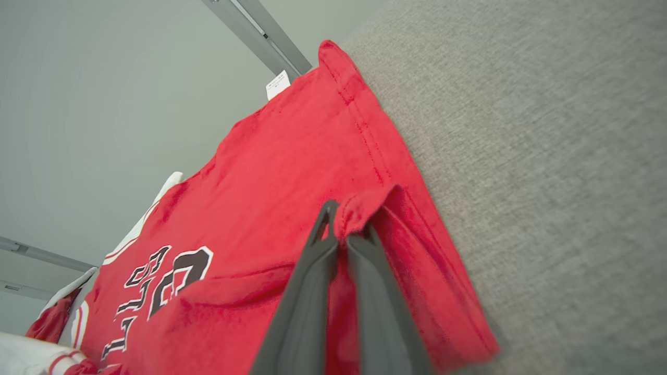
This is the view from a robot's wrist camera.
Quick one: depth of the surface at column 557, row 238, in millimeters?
72
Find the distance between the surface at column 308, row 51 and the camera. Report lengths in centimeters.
54.3
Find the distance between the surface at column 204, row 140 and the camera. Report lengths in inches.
25.1
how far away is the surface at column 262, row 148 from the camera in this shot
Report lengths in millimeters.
207
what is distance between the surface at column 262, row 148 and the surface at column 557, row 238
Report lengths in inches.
7.4
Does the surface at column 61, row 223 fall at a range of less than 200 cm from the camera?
Yes.
